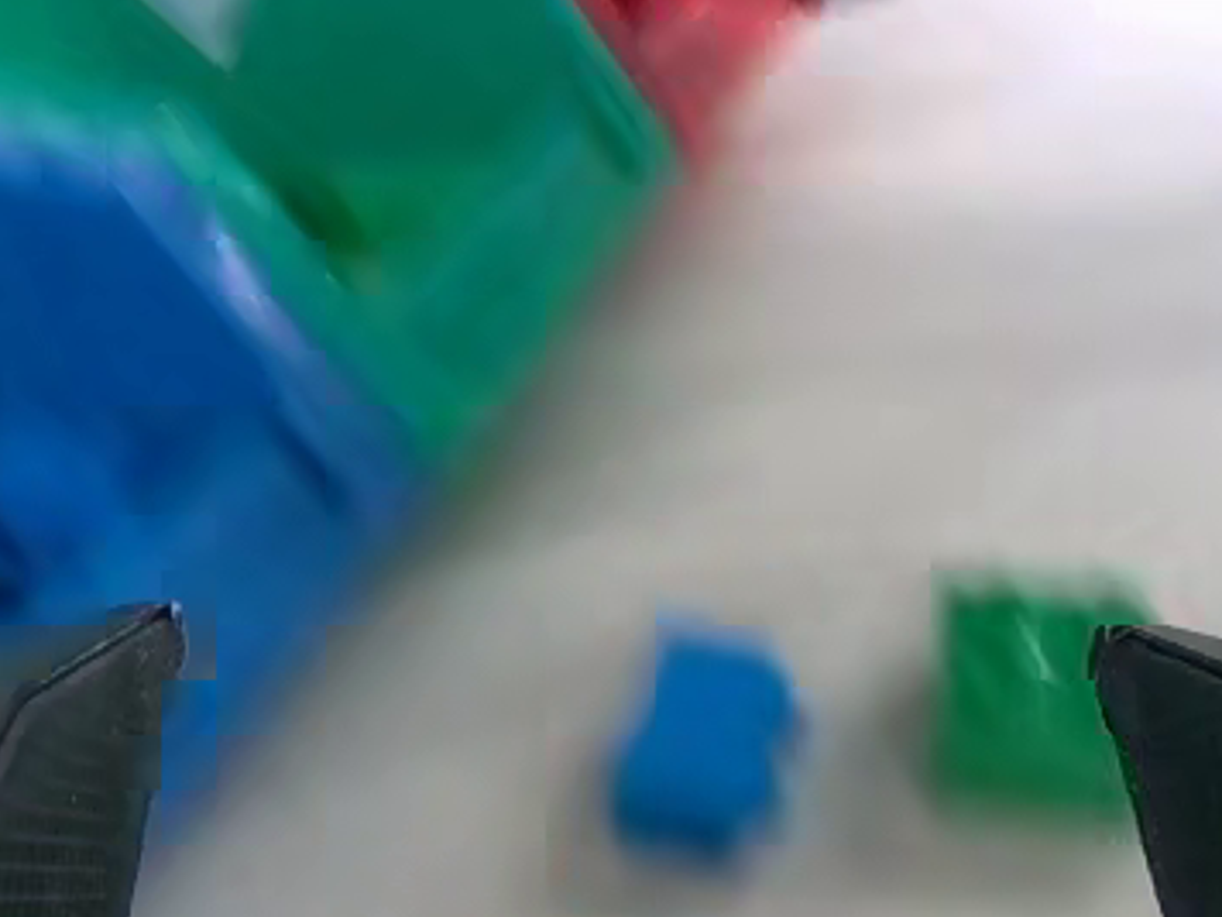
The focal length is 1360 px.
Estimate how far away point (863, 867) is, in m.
0.193
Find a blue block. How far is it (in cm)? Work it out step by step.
Pixel: (708, 743)
Edges: (682, 859), (731, 634)
Span in pixels = √((731 − 682)² + (859 − 634)²) = 230 px
Real span ≈ 3.7 cm
Distance = focal length × real span / span in pixels = 1360 × 3.7 / 230 = 21.9 cm
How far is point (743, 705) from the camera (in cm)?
20.4
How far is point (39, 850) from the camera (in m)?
0.074
